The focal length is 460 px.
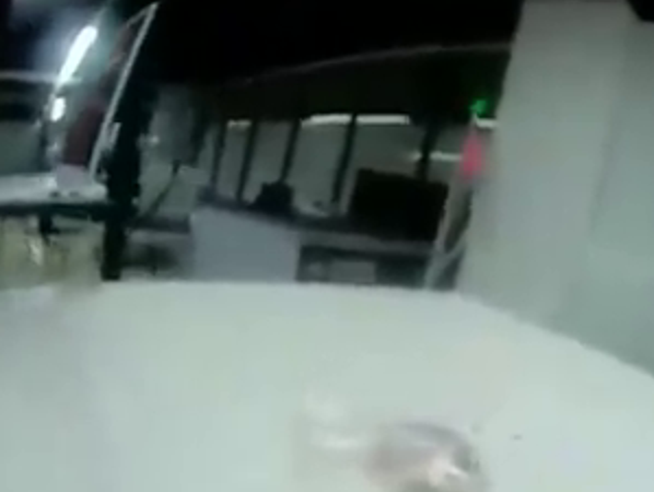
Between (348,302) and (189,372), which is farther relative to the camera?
(348,302)

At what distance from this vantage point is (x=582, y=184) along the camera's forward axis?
90.05 inches

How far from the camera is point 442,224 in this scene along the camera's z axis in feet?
9.16

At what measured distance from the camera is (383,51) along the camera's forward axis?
4.12m

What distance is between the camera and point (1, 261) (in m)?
0.74

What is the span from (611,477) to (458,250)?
252.5 cm

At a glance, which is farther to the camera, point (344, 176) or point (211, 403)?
point (344, 176)

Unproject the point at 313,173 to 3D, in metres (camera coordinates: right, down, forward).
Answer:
(-0.133, -0.718, 4.529)

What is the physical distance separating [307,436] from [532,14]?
10.283 feet

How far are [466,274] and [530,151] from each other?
0.85 metres

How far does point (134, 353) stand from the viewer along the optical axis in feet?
1.27

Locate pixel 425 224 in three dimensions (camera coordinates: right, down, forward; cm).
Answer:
(63.4, -15.4, 298.2)

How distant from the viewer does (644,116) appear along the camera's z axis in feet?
7.24

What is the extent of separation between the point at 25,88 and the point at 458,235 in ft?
14.20

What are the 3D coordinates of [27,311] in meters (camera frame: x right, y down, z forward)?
(-0.336, 0.049, 0.437)

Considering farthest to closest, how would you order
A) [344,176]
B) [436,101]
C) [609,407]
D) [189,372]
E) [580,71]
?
1. [344,176]
2. [436,101]
3. [580,71]
4. [609,407]
5. [189,372]

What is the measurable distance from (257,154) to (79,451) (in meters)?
5.06

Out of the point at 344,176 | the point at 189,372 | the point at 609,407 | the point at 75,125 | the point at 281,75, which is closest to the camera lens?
the point at 189,372

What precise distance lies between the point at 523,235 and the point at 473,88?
153.7 cm

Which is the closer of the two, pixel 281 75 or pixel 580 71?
pixel 580 71

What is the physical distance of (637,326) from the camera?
1.01m

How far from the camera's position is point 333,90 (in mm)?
4483

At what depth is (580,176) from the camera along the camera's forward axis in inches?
90.57
